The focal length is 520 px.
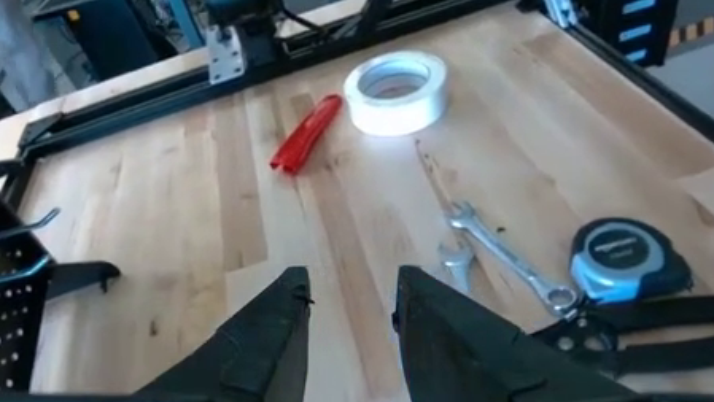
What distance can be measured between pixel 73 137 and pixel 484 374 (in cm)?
77.2

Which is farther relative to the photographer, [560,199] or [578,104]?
[578,104]

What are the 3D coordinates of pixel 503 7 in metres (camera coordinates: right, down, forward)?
(0.199, -0.267, 0.726)

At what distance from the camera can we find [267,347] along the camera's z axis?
0.225 feet

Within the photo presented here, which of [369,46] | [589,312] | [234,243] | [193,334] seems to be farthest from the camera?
[369,46]

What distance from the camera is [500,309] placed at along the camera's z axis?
39.8cm

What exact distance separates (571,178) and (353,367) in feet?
0.85

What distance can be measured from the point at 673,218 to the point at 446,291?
0.41m

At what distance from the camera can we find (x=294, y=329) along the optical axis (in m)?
0.08

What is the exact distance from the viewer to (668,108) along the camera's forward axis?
0.52m

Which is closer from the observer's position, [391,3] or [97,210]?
[97,210]

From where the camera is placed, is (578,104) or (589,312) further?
(578,104)

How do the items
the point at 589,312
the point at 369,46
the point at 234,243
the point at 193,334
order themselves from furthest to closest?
the point at 369,46, the point at 234,243, the point at 193,334, the point at 589,312

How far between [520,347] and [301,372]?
3.7 cm

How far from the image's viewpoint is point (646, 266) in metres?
0.37

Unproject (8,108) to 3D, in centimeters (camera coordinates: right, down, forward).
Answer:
(-156.1, -41.4, 216.8)

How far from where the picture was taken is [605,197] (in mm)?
455

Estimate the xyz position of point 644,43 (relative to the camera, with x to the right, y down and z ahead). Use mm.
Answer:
(431, -237, 811)

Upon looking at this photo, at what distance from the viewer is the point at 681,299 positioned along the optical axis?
0.37 meters

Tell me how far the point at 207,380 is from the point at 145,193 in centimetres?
58.6

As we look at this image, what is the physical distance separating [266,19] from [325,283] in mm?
401

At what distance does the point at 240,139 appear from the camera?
63.3cm

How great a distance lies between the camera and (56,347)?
0.45 metres
